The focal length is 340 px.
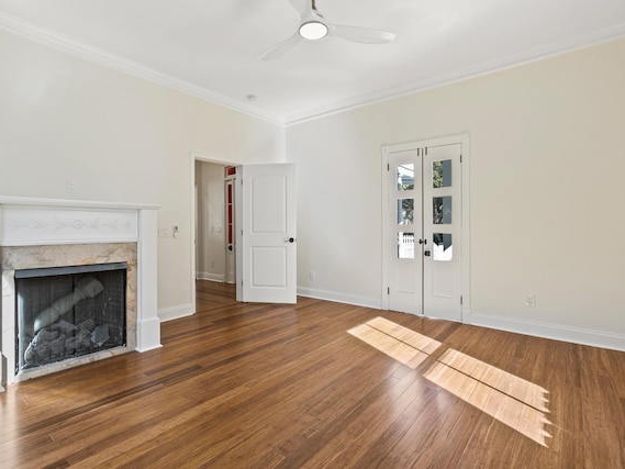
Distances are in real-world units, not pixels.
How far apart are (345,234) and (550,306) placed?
106 inches

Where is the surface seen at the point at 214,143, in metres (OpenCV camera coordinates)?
(-1.41, -1.31, 4.89)

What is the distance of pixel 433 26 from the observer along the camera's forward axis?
10.7ft

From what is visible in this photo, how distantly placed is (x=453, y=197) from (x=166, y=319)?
12.8 feet

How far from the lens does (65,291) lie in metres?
2.95

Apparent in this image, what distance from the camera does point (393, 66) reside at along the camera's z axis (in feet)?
13.3

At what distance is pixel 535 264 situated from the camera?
374cm

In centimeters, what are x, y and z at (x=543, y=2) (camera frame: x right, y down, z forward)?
(196, -197, 291)

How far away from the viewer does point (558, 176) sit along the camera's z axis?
3.59 meters

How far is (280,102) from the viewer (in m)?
5.24

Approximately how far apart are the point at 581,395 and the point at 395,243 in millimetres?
2632

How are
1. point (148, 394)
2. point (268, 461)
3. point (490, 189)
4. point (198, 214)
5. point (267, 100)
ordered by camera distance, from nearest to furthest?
point (268, 461)
point (148, 394)
point (490, 189)
point (267, 100)
point (198, 214)

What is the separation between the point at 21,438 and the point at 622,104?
5.37m

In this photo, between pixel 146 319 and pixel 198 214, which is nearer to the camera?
pixel 146 319

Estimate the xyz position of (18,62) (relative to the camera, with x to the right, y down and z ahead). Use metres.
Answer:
(-2.76, -1.61, 3.17)

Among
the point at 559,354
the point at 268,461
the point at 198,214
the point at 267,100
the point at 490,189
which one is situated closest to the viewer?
the point at 268,461

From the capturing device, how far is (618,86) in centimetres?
330

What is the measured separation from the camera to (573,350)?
328cm

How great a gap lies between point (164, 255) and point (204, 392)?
7.65 feet

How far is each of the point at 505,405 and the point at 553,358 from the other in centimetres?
119

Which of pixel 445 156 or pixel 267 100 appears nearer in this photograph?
pixel 445 156

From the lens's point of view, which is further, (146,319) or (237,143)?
(237,143)

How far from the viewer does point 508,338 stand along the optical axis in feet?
11.9
